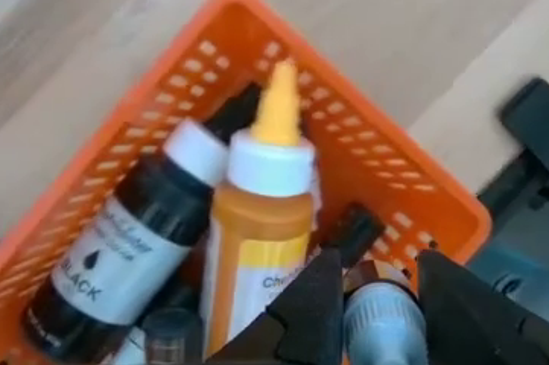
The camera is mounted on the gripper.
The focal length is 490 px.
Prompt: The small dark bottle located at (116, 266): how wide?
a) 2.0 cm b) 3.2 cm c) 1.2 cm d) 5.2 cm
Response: b

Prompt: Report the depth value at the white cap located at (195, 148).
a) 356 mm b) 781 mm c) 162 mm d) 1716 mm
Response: c

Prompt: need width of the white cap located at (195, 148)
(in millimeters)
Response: 15 mm

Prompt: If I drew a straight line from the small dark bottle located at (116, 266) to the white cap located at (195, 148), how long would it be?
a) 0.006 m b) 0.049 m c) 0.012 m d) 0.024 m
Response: b

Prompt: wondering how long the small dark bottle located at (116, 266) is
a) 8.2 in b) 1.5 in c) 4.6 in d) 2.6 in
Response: c

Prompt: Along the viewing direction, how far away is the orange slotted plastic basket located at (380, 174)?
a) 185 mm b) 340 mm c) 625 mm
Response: a

